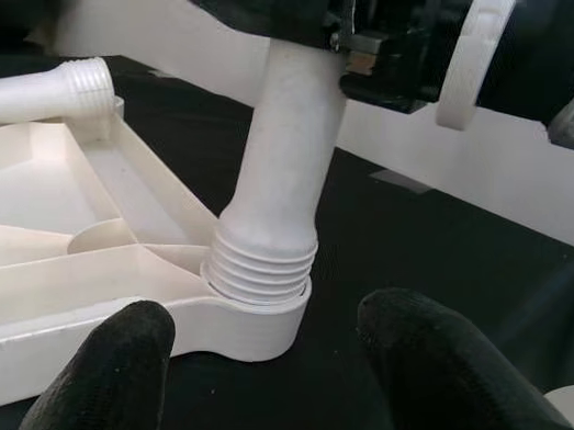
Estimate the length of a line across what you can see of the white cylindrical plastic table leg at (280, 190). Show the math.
True span ≈ 12.0 cm
Endpoints: (246, 301), (323, 51)
Span in the image = √((323 - 246)² + (301 - 51)²) = 262 px
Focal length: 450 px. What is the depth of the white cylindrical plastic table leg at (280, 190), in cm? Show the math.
Depth = focal length · true span / span in the image = 450 · 12.0 / 262 = 20.6 cm
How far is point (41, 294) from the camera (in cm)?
24.2
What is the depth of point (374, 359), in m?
0.093
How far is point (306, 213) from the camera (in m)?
0.221
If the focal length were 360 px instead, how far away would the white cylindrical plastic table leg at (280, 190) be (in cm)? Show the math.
Depth = focal length · true span / span in the image = 360 · 12.0 / 262 = 16.5 cm
